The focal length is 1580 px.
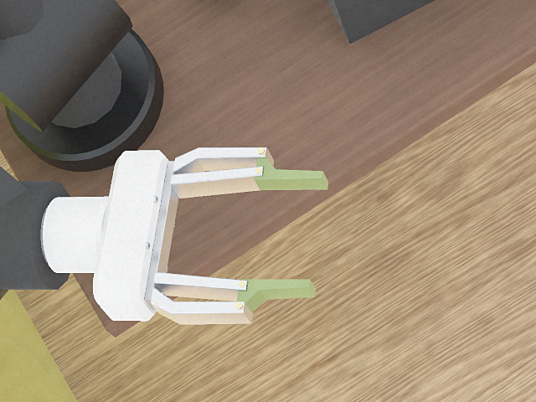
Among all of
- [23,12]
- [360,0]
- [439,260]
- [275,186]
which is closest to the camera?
[275,186]

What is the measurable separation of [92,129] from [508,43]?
13.26 inches

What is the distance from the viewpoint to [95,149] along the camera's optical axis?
1250 mm

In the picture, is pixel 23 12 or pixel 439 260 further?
pixel 439 260

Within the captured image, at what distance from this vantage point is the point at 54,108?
45.82 inches

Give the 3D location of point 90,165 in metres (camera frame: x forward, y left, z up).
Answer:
(1.267, 0.143, 0.029)

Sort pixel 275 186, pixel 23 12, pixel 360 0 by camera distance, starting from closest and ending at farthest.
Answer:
pixel 275 186 < pixel 23 12 < pixel 360 0

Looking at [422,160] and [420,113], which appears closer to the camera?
[420,113]

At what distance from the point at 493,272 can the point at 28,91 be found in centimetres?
90.7

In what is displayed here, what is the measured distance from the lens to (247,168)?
1044 mm

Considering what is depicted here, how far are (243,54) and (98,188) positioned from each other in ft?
0.529

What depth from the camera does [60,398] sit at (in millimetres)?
1876

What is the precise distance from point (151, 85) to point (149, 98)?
0.011m

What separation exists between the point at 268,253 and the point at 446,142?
26.3 centimetres

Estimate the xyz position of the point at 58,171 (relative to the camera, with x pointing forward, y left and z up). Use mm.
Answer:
(1289, 171, 24)

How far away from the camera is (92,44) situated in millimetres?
1157

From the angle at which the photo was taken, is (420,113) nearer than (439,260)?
Yes

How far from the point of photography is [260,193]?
1248 mm

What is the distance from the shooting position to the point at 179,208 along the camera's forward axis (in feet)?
4.128

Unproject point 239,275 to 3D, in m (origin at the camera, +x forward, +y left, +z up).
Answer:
(1.973, 0.036, -0.094)

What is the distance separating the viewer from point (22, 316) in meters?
1.967

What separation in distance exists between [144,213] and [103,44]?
184 millimetres

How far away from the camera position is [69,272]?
1064 mm
